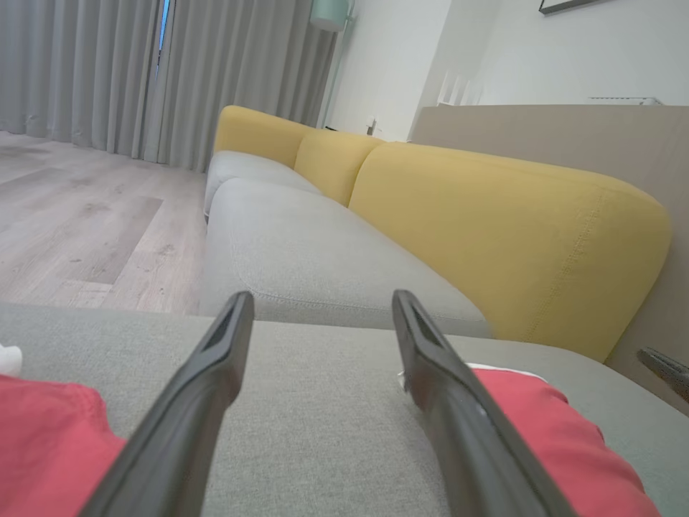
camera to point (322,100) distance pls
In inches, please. 135.8 in, roughly.
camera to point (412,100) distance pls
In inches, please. 75.0 in, roughly.
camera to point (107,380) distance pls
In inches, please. 9.3 in, roughly.
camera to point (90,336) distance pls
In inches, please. 11.1 in, roughly.
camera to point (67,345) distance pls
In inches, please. 10.3 in, roughly.
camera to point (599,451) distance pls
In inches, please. 9.1 in, roughly.
